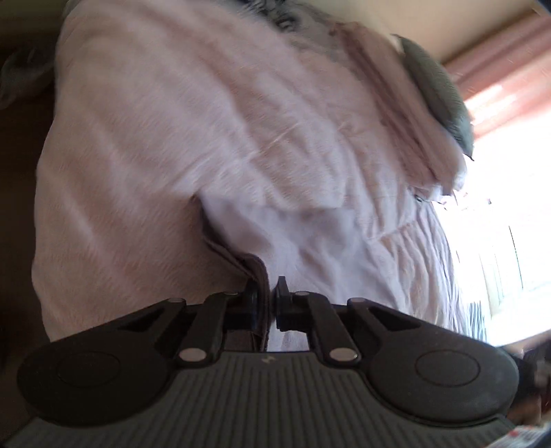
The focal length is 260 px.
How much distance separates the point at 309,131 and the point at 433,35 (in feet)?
5.825

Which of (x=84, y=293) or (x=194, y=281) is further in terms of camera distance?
(x=194, y=281)

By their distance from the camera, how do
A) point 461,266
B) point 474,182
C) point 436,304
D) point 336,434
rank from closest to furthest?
point 336,434 < point 436,304 < point 461,266 < point 474,182

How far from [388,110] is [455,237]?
22.96 inches

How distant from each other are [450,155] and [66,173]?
0.808 m

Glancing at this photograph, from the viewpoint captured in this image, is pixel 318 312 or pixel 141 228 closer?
pixel 318 312

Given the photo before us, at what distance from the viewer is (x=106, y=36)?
0.612 ft

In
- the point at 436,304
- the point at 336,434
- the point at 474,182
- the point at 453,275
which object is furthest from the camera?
the point at 474,182

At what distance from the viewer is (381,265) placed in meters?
0.366

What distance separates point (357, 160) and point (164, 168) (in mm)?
382

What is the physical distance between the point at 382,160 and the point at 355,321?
0.510 meters

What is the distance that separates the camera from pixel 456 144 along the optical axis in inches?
25.19

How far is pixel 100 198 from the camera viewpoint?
131 millimetres

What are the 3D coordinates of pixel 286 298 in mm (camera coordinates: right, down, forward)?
(8, 35, 108)

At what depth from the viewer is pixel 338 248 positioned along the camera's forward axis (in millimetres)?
274

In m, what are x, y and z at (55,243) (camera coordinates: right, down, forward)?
(-0.128, 0.015, 0.115)

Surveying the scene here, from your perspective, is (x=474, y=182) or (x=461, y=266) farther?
(x=474, y=182)

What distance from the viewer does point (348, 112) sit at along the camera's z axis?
523mm

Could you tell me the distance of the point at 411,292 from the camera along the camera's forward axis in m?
0.413

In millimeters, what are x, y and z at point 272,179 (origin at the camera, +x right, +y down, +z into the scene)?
(4, -39, 249)

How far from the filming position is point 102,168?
0.136 m

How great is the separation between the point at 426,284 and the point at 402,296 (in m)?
0.121

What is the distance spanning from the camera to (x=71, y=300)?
109 millimetres
